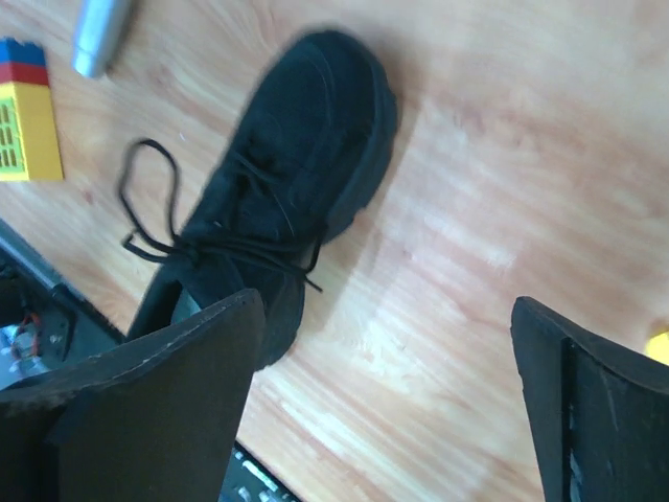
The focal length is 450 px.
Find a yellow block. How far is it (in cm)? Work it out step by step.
Location: (33, 109)
Opposite edges: (14, 82), (29, 179)
Span in pixels = √((29 − 14)² + (179 − 82)²) = 98 px
Actual span ≈ 9.6 cm
Distance = focal length × actual span ÷ span in pixels = 450 × 9.6 ÷ 98 = 44.1 cm
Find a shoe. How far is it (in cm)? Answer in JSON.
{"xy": [298, 175], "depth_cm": 26.4}
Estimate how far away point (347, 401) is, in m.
0.365
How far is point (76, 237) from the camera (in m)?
0.495
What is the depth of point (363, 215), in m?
0.329
